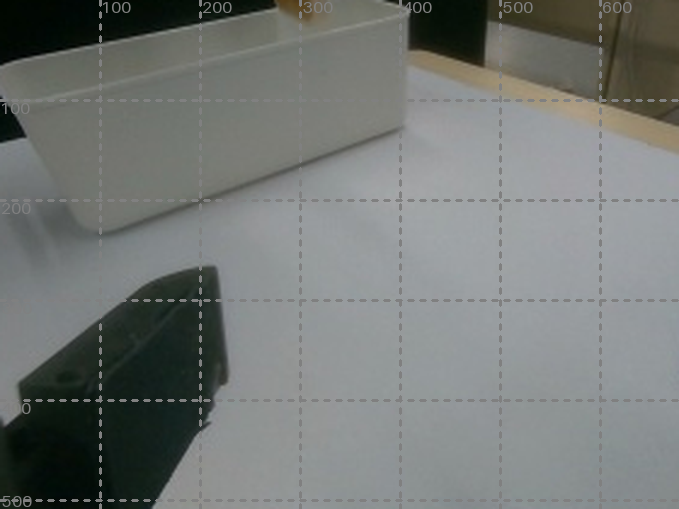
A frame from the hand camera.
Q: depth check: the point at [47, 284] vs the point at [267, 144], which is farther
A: Farther: the point at [267, 144]
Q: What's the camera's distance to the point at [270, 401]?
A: Depth: 23.8cm.
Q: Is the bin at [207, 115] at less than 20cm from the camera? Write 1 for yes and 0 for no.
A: 0
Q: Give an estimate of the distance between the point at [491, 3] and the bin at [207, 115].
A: ~190.1cm
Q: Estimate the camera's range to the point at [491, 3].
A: It's 191.8cm away.
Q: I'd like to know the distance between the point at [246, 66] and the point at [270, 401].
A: ~21.7cm
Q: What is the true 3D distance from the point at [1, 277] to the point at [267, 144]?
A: It's about 18.1cm.
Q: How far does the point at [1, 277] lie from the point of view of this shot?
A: The depth is 33.6cm.
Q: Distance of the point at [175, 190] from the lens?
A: Around 36.6cm.
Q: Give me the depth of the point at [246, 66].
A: The camera is 34.8cm from the point at [246, 66].
